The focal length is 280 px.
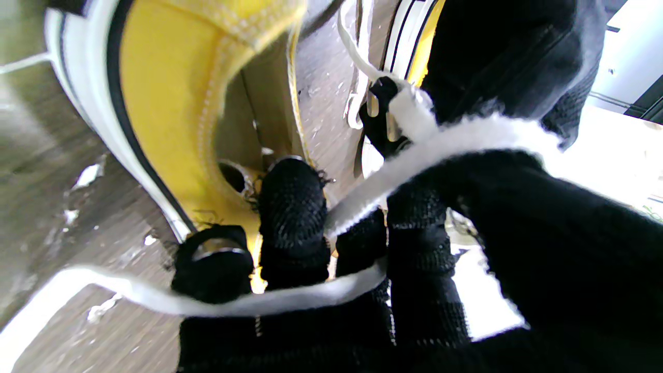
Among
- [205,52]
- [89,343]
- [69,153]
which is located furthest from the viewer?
[89,343]

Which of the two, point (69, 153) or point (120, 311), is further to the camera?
point (120, 311)

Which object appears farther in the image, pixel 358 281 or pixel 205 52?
pixel 358 281

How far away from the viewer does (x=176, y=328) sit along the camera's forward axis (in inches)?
7.96

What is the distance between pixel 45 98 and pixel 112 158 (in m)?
0.031

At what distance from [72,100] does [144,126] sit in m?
0.030

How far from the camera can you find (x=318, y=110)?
0.796ft

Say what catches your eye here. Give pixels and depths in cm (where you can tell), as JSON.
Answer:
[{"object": "lace", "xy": [445, 139]}, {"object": "sneaker", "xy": [166, 103], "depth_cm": 7.8}]

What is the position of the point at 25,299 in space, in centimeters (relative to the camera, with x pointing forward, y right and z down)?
(10.5, -11.5, 4.1)

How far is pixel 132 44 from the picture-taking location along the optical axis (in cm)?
6.9

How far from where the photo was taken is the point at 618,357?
0.042 meters

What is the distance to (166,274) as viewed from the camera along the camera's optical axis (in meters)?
0.169

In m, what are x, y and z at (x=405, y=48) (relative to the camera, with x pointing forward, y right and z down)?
(0.293, 0.079, -0.148)

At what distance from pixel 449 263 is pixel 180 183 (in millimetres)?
100

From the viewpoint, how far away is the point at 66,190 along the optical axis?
0.103m

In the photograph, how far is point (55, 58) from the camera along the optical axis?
81mm

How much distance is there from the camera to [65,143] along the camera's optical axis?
0.318ft

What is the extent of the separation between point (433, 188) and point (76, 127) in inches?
4.88
